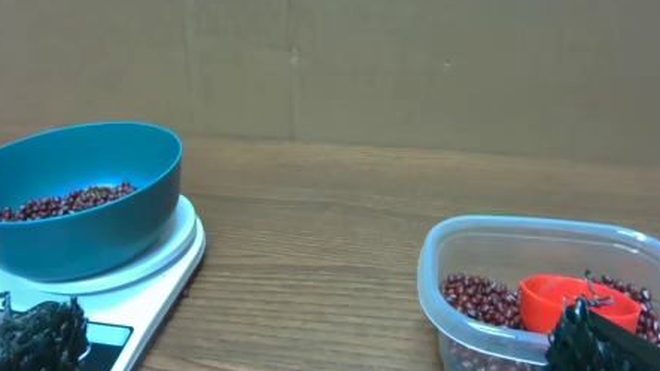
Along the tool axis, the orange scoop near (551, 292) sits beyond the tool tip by 169 millimetres.
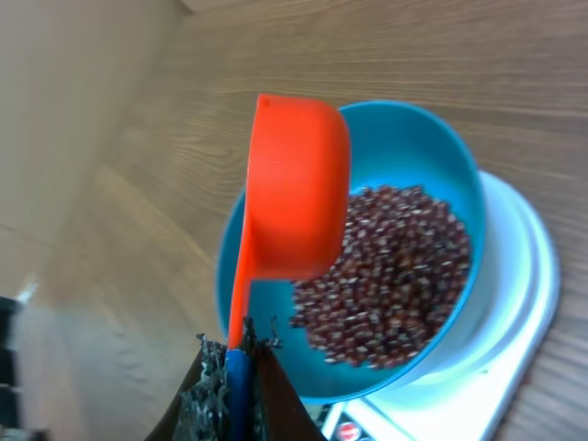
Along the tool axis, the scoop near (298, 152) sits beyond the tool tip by 41 millimetres.
